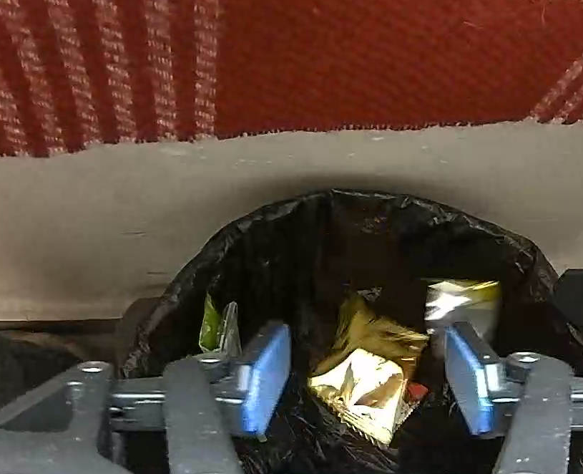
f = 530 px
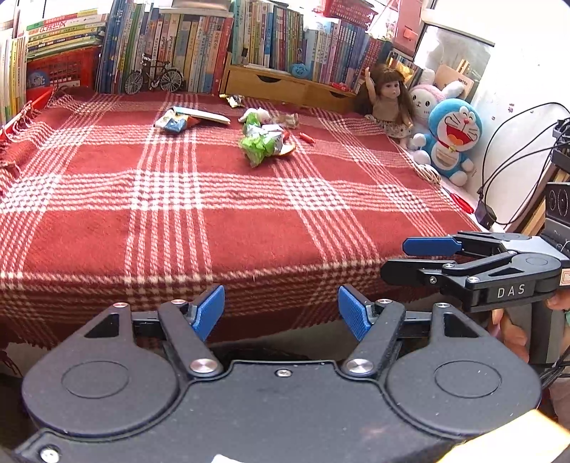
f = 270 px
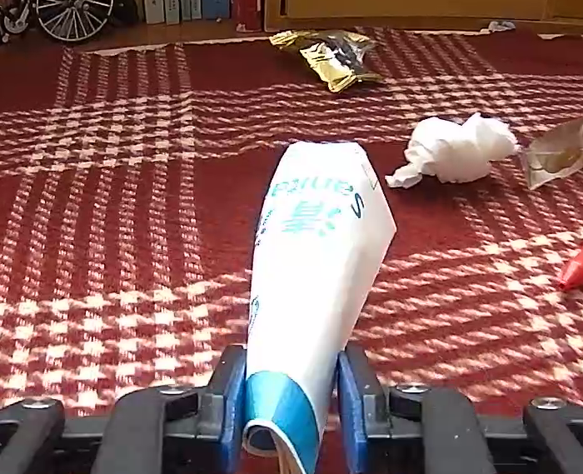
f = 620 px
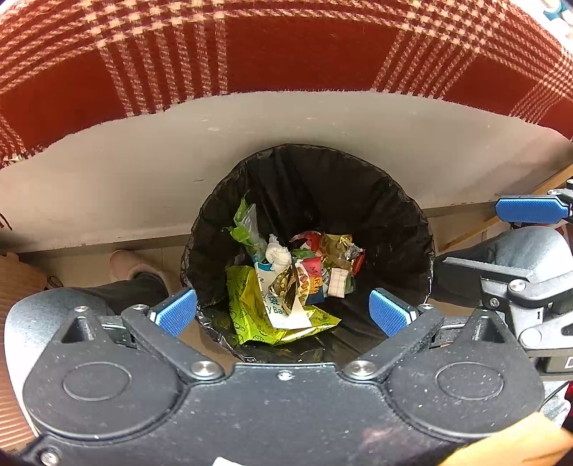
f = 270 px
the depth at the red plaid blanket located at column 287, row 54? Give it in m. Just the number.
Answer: 0.159
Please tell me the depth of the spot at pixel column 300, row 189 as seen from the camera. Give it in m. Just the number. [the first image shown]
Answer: 0.340
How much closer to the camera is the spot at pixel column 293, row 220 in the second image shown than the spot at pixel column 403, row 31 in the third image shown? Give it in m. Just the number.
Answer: 0.111
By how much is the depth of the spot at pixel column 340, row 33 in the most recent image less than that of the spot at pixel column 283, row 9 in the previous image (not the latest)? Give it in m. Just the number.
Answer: 0.303
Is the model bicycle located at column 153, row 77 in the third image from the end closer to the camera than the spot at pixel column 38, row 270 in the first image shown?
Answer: no
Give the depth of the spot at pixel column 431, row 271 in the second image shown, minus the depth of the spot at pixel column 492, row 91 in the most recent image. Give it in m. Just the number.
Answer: -0.031
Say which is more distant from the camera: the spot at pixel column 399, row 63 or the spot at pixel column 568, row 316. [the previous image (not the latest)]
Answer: spot at pixel column 399, row 63
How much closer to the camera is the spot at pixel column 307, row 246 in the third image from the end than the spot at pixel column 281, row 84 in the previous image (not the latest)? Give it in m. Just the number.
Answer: 0.065
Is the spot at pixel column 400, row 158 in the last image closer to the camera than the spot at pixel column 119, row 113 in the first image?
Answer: no
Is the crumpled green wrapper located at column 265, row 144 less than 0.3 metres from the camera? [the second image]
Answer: no
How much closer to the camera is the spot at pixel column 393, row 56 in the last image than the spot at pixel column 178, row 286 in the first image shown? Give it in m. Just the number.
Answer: 0.121
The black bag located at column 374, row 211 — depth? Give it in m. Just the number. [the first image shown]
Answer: 0.321
